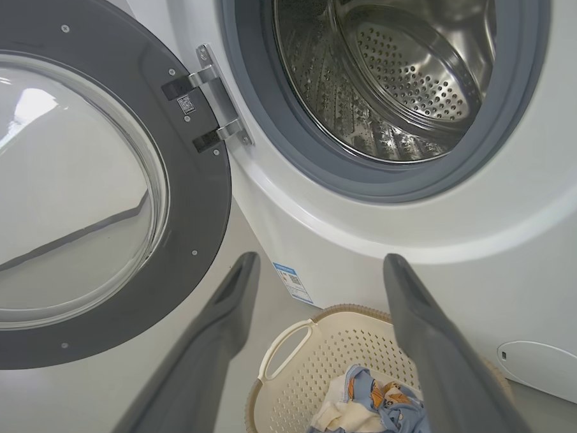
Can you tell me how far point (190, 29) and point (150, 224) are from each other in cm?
25.1

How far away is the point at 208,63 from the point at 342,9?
0.911 ft

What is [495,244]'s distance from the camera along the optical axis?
28.7 cm

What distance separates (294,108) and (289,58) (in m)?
0.07

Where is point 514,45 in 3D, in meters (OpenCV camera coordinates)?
(0.148, -0.112, 0.189)

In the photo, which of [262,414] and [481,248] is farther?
[262,414]

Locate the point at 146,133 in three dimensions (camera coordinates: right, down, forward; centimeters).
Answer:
(-17.0, -9.9, 38.4)

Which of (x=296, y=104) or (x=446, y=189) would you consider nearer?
(x=446, y=189)

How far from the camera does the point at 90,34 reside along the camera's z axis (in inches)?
13.17

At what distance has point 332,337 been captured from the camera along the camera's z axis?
476 mm

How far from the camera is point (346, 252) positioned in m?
0.43

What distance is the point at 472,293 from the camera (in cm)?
33.4

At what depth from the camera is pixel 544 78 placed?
0.626ft

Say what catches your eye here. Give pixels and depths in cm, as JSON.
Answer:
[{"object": "basket", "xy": [312, 340], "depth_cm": 46.5}, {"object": "steel drum", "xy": [401, 78], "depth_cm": 53.2}]

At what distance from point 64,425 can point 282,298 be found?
0.49 m

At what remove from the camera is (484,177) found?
0.27 meters

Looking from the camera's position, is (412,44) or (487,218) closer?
(487,218)

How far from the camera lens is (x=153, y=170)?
0.41 m
